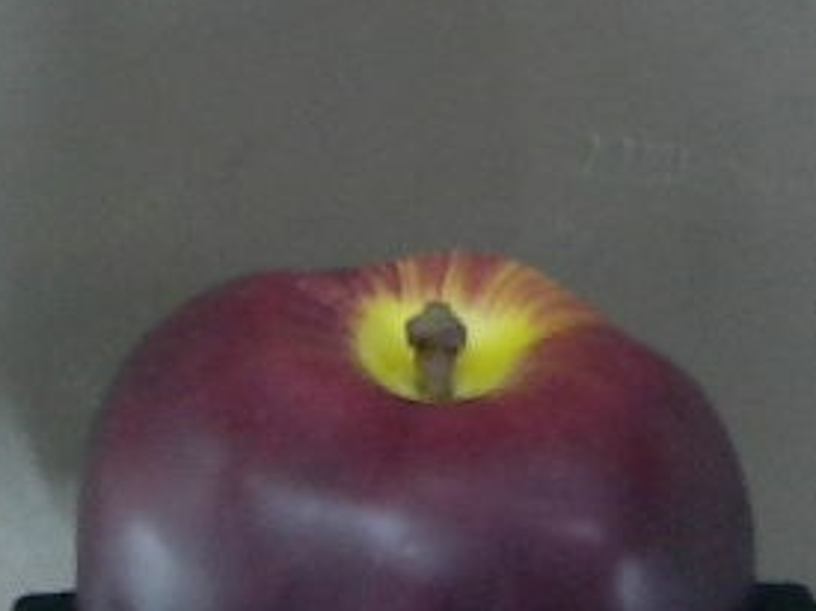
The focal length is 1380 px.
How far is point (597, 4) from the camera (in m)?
0.188
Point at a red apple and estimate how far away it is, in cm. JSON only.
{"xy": [413, 591], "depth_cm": 12.9}
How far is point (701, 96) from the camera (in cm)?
19.2
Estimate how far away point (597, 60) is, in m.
0.189
